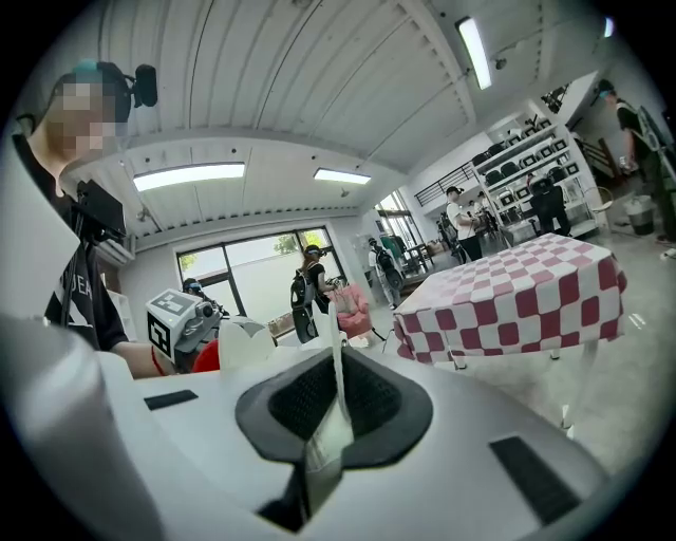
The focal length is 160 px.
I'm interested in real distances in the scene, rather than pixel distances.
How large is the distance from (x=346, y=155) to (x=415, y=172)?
2227 mm

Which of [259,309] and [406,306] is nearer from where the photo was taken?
[406,306]

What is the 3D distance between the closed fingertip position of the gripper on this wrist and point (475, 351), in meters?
0.648

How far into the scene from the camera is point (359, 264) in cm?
394.6

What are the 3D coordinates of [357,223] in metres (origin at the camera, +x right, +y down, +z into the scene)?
(0.569, -1.450, 4.976)

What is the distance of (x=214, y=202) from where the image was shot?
215.3 centimetres

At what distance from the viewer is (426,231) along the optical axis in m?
7.381

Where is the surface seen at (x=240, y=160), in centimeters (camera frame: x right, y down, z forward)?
(-131.9, -144.3, 167.3)

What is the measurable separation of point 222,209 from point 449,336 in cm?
345.9

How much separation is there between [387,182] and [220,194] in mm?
3803

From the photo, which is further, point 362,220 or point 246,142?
point 362,220

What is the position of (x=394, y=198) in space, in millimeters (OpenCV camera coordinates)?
(2530, -3269, 6817)

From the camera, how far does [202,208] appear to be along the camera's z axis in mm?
2112

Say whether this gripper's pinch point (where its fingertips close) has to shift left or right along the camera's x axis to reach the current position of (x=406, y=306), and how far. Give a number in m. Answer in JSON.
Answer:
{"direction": "right", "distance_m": 0.304}

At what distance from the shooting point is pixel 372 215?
18.162 feet

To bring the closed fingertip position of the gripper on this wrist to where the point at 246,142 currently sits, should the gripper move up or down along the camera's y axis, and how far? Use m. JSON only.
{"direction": "up", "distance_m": 1.484}

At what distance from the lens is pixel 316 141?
1.893 metres

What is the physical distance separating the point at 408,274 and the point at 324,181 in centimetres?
403.8

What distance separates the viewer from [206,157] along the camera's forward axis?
4.448 feet

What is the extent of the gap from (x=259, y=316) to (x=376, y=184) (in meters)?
4.292

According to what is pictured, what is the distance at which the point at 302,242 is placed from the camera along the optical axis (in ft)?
13.207

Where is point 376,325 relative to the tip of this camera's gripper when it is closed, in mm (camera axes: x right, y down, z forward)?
(690, 1011, 2724)

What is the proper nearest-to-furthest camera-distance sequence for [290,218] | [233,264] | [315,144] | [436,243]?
[315,144]
[233,264]
[290,218]
[436,243]

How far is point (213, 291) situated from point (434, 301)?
357.1 centimetres

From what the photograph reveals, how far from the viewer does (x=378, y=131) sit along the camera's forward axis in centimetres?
209.1

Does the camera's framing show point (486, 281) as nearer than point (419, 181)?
Yes

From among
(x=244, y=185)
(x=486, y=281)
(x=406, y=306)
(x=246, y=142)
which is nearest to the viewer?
(x=486, y=281)
